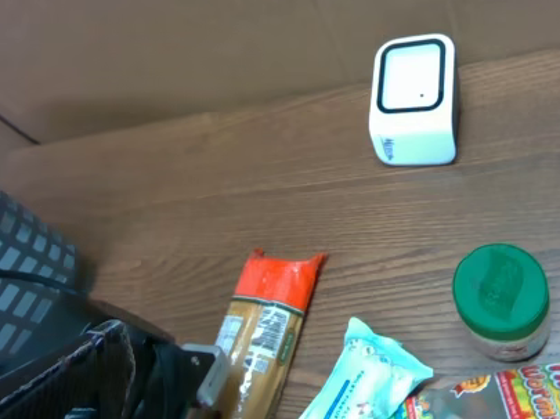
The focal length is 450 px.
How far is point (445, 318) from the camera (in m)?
0.40
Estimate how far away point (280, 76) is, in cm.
63.5
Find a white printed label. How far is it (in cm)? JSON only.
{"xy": [232, 322], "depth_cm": 43.5}
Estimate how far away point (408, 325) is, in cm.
40.8
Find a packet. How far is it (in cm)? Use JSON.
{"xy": [376, 372], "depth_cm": 35.1}
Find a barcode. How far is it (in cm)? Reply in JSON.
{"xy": [270, 331], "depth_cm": 42.0}
